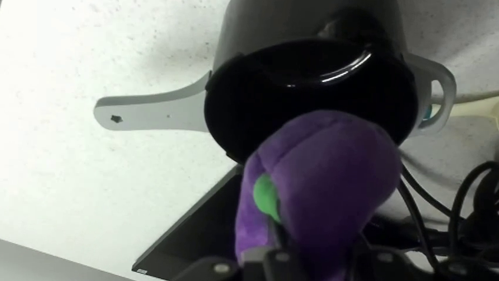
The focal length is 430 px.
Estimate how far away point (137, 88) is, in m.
0.343
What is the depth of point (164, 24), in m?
0.287
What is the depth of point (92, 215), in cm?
56.1
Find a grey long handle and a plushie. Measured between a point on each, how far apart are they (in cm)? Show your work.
Grey long handle: pixel (155, 112), depth ≈ 25.6 cm
Plushie: pixel (337, 170), depth ≈ 14.0 cm
Gap in the image plane ≈ 8.7 cm
Depth gap = 25.6 - 14.0 = 11.6 cm
Straight-line distance = √(gap in the image plane² + depth gap²) = √(8.7² + 11.6²) = 14.5 cm
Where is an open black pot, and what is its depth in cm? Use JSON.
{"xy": [307, 17], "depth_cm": 20.7}
